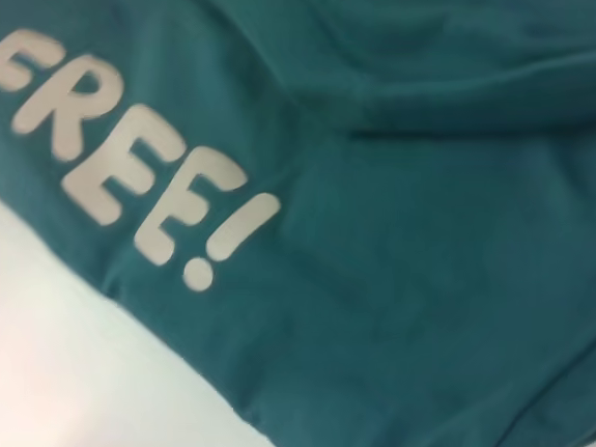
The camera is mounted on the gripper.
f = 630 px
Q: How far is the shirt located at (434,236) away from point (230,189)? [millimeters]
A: about 85 millimeters
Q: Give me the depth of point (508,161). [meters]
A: about 0.234 meters
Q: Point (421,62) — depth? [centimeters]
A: about 24.9 centimeters
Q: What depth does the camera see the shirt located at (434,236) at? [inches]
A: about 9.2 inches
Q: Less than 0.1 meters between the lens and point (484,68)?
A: no
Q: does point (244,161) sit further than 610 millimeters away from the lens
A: no
